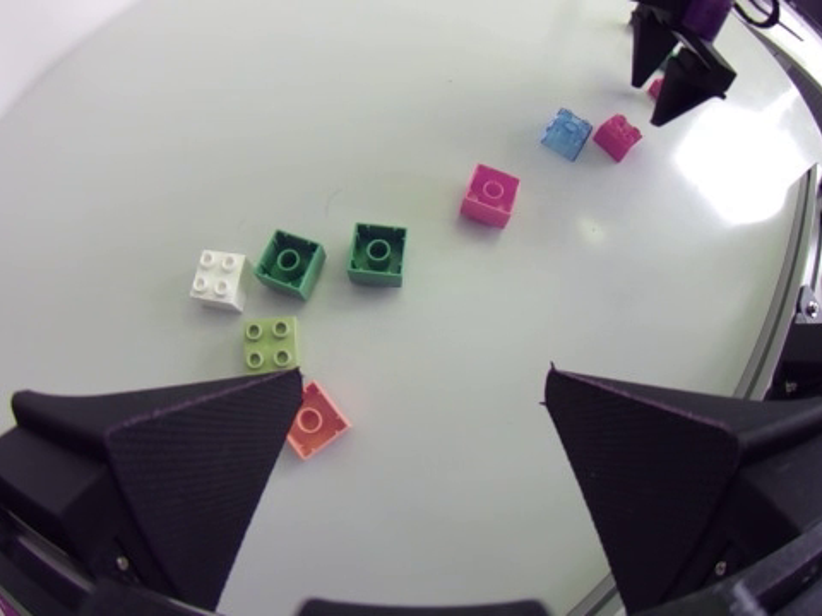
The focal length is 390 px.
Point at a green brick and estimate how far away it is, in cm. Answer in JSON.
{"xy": [375, 264], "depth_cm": 22.2}
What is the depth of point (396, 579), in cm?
17.3
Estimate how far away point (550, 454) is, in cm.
20.5
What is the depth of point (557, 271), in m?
0.248
